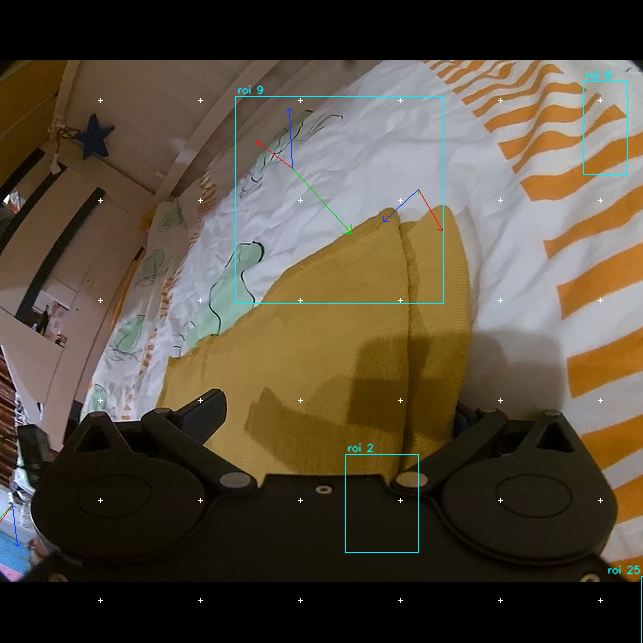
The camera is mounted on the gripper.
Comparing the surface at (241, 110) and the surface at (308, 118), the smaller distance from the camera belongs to the surface at (308, 118).
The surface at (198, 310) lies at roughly 47.6 cm from the camera.
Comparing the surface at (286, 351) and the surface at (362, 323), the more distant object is the surface at (286, 351).
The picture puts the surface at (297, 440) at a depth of 14.1 cm.
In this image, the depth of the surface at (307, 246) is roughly 24.5 cm.
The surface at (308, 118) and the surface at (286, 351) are 57.6 cm apart.
